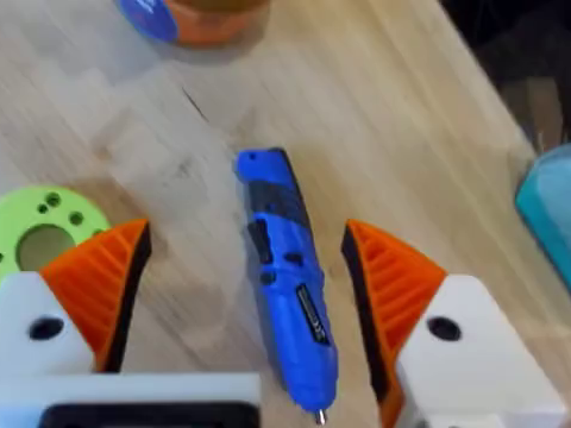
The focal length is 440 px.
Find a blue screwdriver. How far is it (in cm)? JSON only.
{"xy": [292, 278], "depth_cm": 33.0}
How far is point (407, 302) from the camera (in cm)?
13.0
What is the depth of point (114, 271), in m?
0.143
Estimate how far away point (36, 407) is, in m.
0.091
